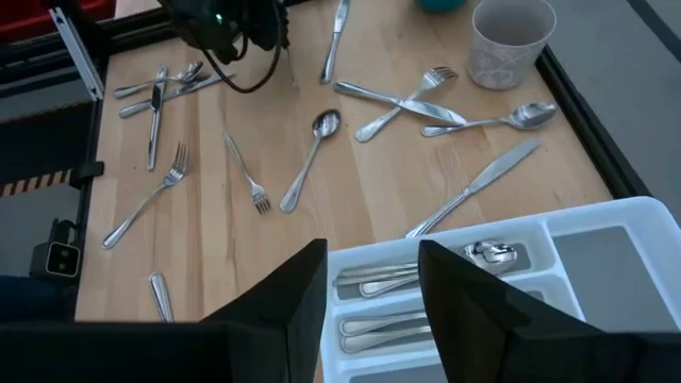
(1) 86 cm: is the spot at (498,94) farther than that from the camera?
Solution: no
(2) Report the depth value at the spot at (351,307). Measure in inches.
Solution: Maybe 15.7 in.
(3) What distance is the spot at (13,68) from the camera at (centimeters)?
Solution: Looks like 68.0 cm.
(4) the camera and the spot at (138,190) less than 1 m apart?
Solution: yes
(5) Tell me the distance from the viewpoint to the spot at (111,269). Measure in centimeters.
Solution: 48.5 cm.
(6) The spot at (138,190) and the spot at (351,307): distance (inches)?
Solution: ~14.9 in
